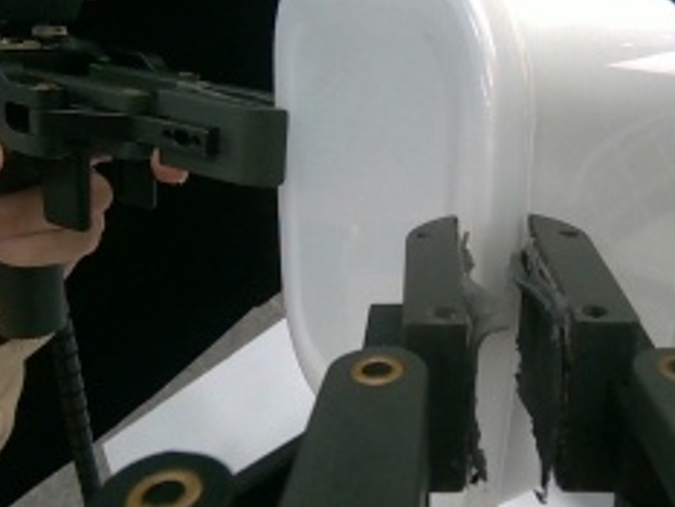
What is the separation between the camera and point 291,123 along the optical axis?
19.3cm

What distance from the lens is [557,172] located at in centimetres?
12.3

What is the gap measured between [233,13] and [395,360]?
3.629 ft

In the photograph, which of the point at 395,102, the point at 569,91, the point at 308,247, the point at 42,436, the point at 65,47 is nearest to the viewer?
the point at 569,91

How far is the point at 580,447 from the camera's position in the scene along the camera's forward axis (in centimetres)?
7.5

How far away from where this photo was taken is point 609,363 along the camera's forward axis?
0.07 metres

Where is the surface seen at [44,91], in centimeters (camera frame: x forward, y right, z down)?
(18.6, -7.9, -4.5)

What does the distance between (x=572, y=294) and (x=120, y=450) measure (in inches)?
22.52

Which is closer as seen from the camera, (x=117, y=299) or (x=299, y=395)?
(x=299, y=395)

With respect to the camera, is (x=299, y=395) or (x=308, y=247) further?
(x=299, y=395)

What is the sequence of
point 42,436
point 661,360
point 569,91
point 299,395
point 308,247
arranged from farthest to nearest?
point 42,436
point 299,395
point 308,247
point 569,91
point 661,360

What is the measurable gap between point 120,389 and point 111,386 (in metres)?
0.02

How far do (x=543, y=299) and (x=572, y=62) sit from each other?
6.0 centimetres

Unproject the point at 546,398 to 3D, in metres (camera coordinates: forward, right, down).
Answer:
(0.082, 0.028, 0.020)

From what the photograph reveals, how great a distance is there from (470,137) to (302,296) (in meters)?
0.10

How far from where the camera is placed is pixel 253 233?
1.46 metres

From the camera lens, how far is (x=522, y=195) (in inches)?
4.35

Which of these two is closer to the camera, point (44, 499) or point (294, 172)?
point (294, 172)

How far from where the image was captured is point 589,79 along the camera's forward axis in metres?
0.12

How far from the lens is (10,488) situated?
1.38 meters

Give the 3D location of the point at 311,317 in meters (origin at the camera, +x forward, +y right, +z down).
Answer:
(0.196, -0.007, 0.019)

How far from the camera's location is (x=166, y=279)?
1.41m
